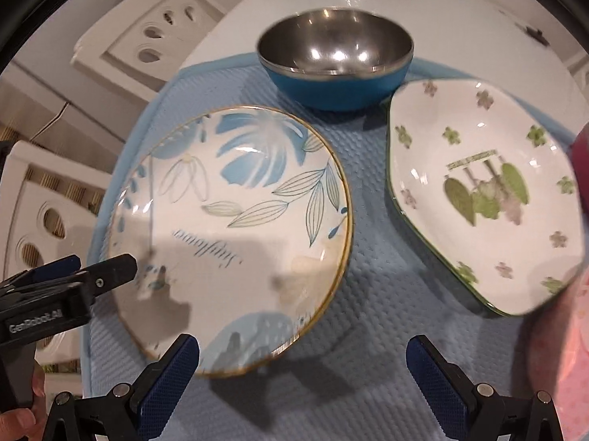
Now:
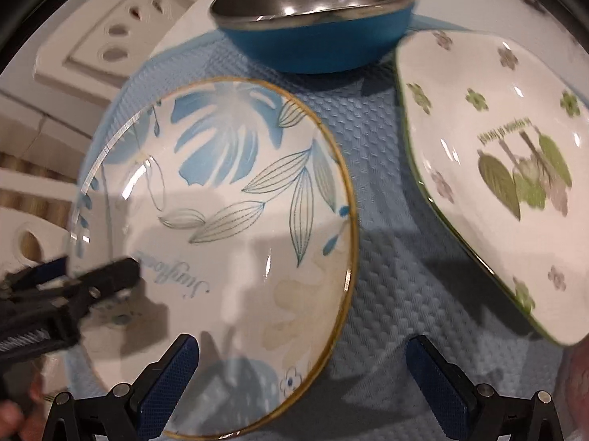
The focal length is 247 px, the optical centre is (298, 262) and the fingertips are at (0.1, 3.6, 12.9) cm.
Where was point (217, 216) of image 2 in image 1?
[252, 209]
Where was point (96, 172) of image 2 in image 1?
[144, 163]
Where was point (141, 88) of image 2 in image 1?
[181, 95]
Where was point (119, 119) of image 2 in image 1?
[159, 121]
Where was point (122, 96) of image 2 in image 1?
[161, 99]
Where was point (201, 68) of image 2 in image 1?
[237, 88]
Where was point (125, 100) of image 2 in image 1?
[165, 103]
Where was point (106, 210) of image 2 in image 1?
[150, 195]
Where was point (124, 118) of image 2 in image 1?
[166, 121]
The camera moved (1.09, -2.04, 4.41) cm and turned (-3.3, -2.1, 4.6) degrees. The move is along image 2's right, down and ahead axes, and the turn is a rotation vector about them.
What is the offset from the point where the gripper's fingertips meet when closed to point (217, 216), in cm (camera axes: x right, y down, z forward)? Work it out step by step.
Match in image 1: (252, 209)
Lens distortion: small
With the camera's turn undone = (252, 209) rotated by (3.3, 2.1, -4.6) degrees = (256, 198)
Disparity in x = 256 − 217 = 39 px
Pixels from centre = 256 − 298 = -42 px
Depth = (focal length × move right − pixels from centre × move ahead) ÷ disparity = (247 × 1.09 − (-42) × 4.41) ÷ 39 = (269.23 − (-185.22)) ÷ 39 = 454.45 ÷ 39 = 11.7 cm
Right of the camera ≈ -4.0 cm
Down from the camera ≈ -2.2 cm
From the fingertips = (right, down, depth) − fingertips = (-4.0, -2.2, 11.7) − (0.1, 3.6, 12.9) = (-4.1, -5.8, -1.2) cm
Between the fingers? no
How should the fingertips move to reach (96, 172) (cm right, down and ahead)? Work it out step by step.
Match in image 1: (144, 163)
Lens distortion: too large to triangulate
Depth ≈ 13.7 cm
Right of the camera ≈ -16.1 cm
Down from the camera ≈ -7.2 cm
From the fingertips = (right, down, depth) − fingertips = (-16.1, -7.2, 13.7) − (0.1, 3.6, 12.9) = (-16.2, -10.8, 0.8) cm
Between the fingers? no
